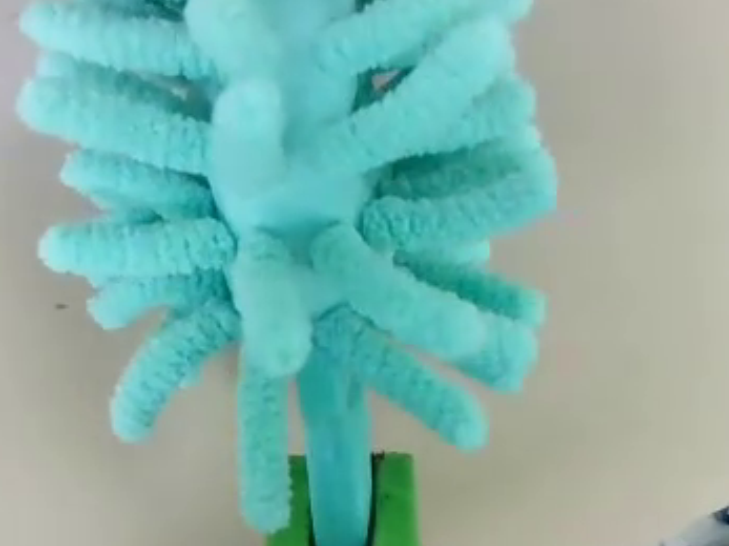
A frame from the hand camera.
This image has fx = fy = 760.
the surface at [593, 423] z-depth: 0.276 m
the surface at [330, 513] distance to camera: 0.119 m
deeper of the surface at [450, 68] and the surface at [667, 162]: the surface at [667, 162]
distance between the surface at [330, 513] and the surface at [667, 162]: 0.173 m
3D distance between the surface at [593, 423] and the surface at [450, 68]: 0.212 m
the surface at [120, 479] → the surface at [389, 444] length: 0.091 m
